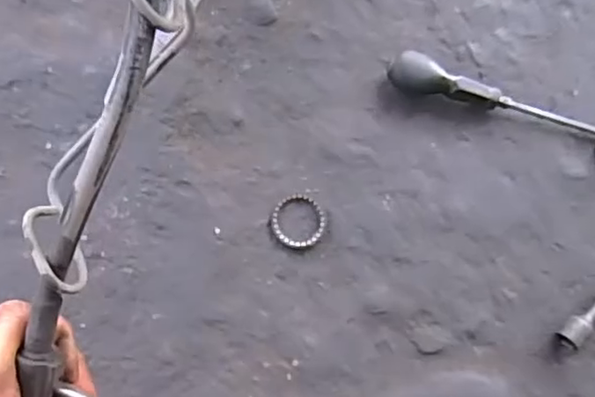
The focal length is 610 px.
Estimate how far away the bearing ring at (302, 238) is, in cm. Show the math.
Opposite edges: (267, 223), (328, 223)
True size ≈ 5.5 cm
Size in the image = 328 - 267 = 61 px
Depth = focal length · true size / size in the image = 610 · 5.5 / 61 = 55.0 cm
